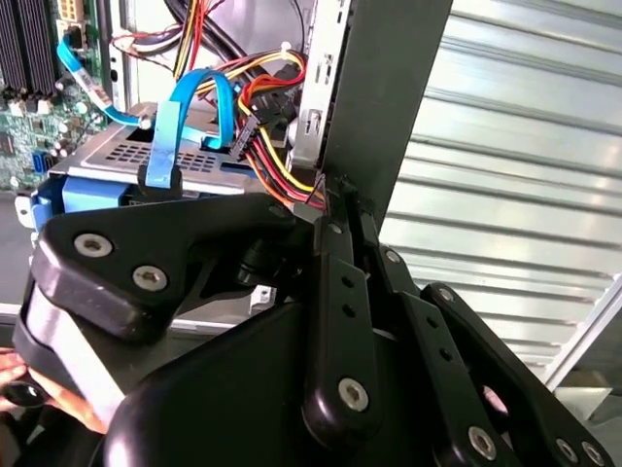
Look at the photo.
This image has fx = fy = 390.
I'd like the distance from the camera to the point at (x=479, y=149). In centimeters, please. 35.8 cm.
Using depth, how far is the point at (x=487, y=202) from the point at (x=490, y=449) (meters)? 0.362 m.
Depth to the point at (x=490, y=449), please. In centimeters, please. 6.6 cm.
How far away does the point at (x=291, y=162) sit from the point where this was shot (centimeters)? 17.7 cm.
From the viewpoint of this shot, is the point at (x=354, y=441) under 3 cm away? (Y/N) N.
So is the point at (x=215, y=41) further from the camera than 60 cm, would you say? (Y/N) N.
